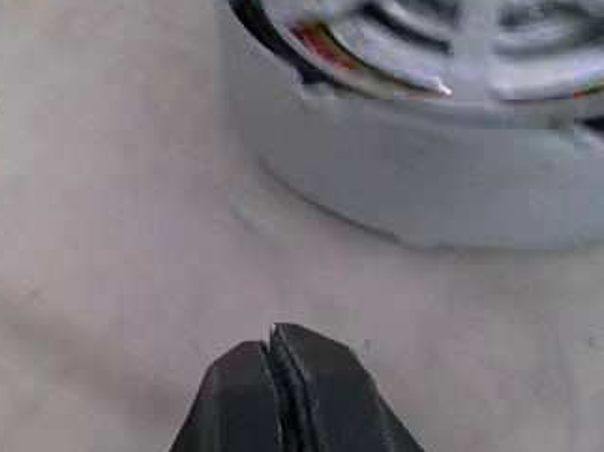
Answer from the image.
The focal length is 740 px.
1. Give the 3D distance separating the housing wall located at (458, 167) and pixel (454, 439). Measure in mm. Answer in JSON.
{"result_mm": 41}
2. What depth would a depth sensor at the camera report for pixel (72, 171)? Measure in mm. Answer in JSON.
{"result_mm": 144}
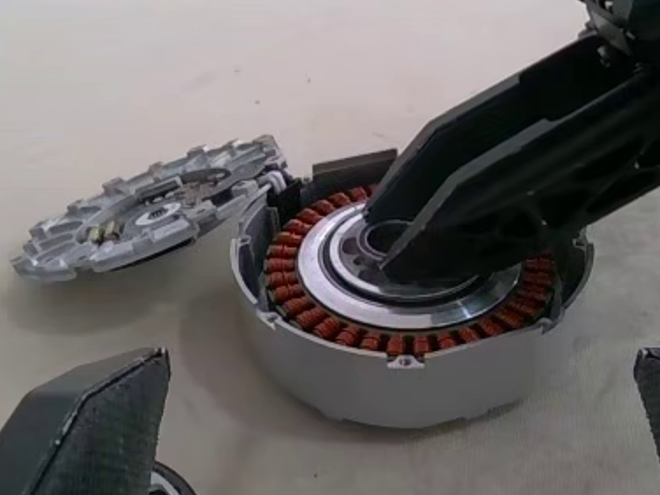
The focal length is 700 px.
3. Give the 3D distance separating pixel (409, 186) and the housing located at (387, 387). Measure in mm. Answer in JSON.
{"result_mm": 62}
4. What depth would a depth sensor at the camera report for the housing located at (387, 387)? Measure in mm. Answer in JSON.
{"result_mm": 152}
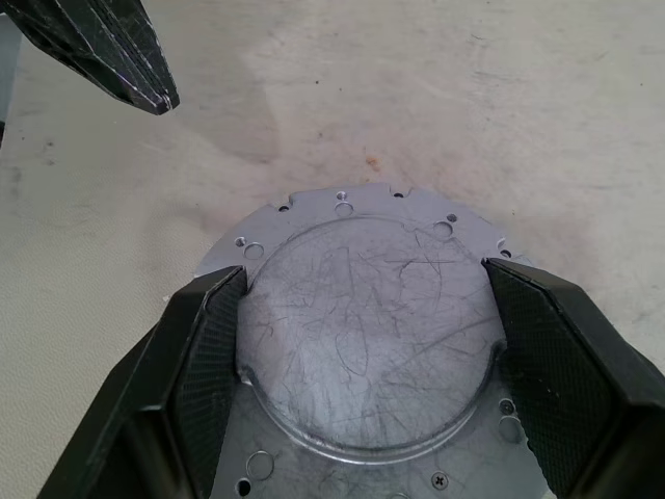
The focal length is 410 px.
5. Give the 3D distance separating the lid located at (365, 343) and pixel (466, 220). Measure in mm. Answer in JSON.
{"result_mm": 44}
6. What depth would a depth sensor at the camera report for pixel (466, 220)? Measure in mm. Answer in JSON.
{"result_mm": 109}
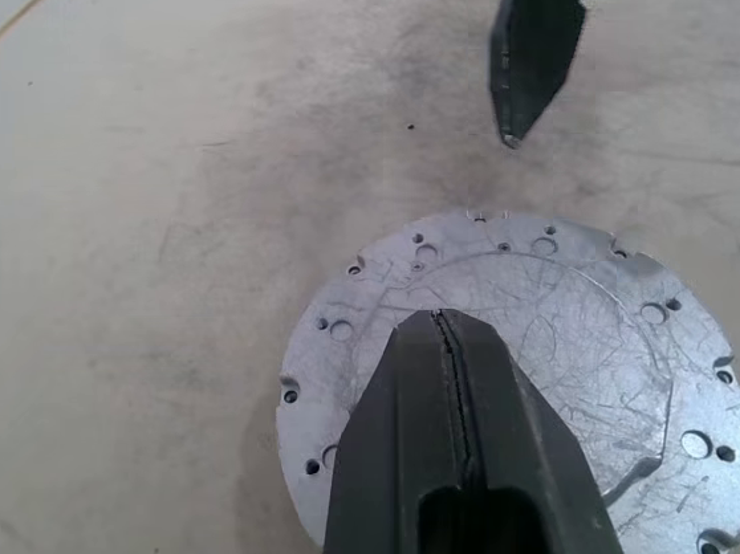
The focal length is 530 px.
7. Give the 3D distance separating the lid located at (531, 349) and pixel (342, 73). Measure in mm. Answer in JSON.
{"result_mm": 132}
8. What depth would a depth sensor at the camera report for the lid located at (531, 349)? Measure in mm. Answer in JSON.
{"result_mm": 104}
